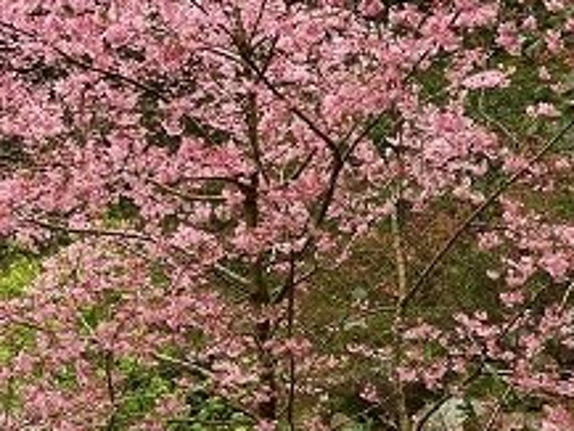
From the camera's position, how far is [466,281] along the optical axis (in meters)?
11.0

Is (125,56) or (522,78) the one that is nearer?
(125,56)

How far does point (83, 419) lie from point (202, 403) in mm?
3146

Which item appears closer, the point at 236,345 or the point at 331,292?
the point at 236,345

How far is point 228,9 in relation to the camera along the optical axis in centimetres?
476

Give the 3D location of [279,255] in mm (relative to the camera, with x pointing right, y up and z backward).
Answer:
(-33, -191, -5770)

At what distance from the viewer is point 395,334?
5.98 metres

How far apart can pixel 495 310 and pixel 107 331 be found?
19.3 feet

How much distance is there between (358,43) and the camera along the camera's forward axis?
533cm

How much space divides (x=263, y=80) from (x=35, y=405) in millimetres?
1956

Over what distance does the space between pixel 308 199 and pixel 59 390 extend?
1.63m

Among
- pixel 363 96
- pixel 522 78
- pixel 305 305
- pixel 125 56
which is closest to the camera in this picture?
pixel 363 96

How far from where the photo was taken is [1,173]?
5626 millimetres

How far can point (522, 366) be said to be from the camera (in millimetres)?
5308

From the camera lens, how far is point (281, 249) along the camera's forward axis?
5.20 m

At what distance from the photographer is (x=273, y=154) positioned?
5582 mm

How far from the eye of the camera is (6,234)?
5.50m

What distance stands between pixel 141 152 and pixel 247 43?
98cm

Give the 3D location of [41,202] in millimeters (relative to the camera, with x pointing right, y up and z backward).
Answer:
(-1030, 51, -5290)

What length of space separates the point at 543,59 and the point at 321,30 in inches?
300

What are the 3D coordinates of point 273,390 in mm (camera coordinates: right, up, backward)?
(-54, -746, -5142)

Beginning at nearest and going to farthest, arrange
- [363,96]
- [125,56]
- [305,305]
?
[363,96] < [125,56] < [305,305]
